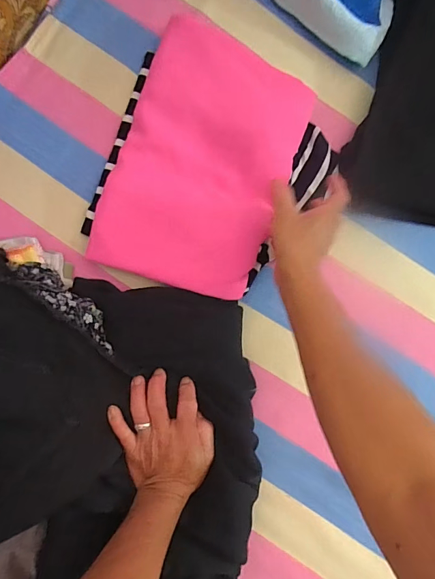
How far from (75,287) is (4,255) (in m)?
0.086

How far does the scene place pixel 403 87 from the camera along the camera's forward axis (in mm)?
463

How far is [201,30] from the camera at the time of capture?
42.4cm

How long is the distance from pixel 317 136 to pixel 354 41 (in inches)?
4.68

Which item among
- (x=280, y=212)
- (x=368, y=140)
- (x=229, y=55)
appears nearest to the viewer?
(x=280, y=212)

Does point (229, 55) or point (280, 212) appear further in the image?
point (229, 55)

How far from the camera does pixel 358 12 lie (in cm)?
45.8

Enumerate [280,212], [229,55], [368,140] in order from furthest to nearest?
[368,140] > [229,55] > [280,212]

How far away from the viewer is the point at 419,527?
0.765 ft

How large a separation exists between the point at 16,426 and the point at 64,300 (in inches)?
4.89

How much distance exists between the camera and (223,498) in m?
0.406

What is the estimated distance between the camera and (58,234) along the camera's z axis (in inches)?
17.72

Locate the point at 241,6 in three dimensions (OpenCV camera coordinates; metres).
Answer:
(0.030, -0.350, 0.469)

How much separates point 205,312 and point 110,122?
0.253 m

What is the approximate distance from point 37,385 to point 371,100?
508 millimetres

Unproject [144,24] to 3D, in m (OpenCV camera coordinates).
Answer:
(-0.089, -0.323, 0.462)

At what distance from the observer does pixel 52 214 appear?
449 millimetres

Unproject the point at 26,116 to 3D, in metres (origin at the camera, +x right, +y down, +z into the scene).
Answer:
(-0.226, -0.206, 0.451)

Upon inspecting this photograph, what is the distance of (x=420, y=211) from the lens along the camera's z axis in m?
0.488

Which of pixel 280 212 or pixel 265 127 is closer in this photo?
pixel 280 212

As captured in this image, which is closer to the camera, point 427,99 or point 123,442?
point 123,442

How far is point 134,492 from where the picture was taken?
0.407 metres

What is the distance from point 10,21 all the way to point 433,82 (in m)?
0.500
